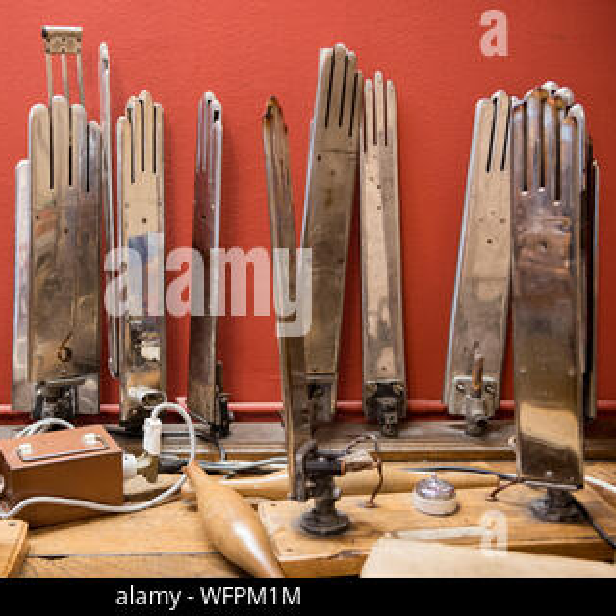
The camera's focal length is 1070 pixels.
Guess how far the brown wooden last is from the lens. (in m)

1.38 m

